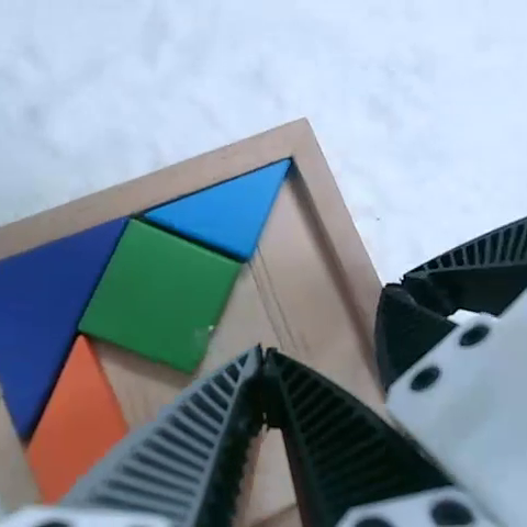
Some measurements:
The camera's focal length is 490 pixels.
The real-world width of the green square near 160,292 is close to 37 mm.
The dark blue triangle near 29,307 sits 150 mm from the camera.
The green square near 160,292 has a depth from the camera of 152 mm.
